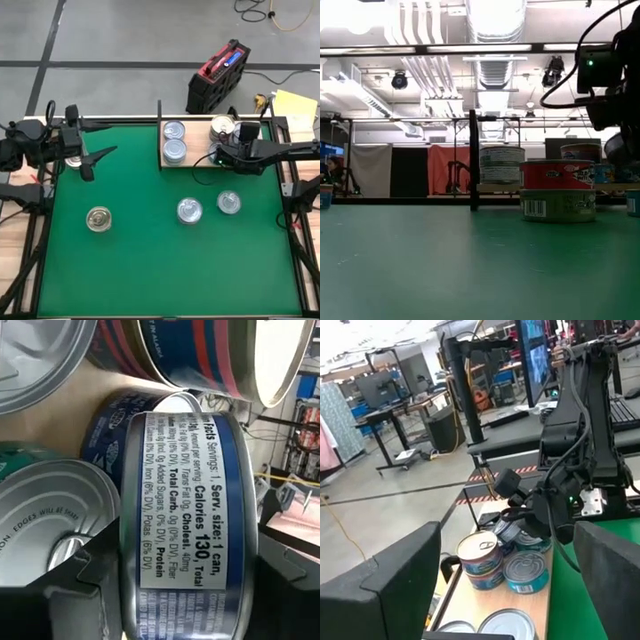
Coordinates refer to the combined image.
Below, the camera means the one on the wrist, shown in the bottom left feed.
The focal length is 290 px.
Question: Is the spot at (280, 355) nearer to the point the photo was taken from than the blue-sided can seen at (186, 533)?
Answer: No.

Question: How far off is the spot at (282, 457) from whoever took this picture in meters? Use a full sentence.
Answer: The spot at (282, 457) lies at roughly 5.026 meters from the camera.

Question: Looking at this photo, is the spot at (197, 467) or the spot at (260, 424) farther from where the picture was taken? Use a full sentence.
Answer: Of the spot at (197, 467) and the spot at (260, 424), the more remote from the camera is the spot at (260, 424).

